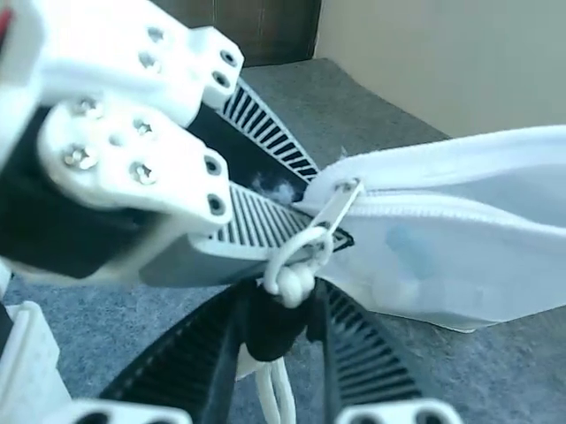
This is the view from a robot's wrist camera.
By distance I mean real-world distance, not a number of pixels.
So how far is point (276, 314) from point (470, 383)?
21 centimeters.
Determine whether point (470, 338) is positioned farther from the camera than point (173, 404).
Yes.
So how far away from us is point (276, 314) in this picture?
12 centimeters.
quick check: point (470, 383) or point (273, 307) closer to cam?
Point (273, 307).
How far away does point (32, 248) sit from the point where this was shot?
8 centimeters.
